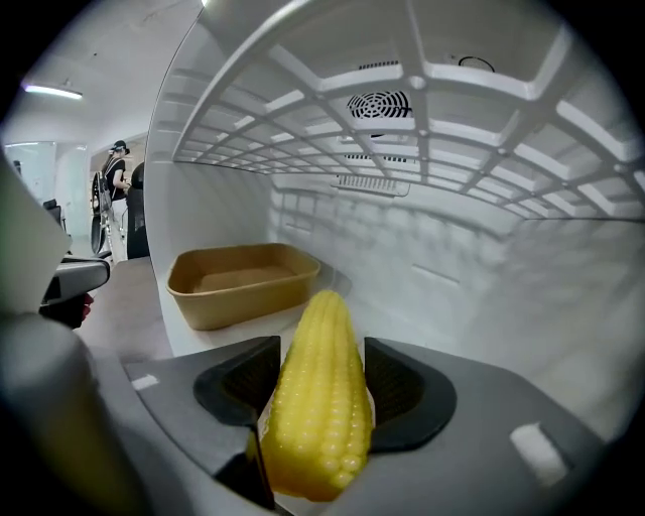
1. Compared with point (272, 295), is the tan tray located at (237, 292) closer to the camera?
Yep
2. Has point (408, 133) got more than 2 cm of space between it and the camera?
Yep
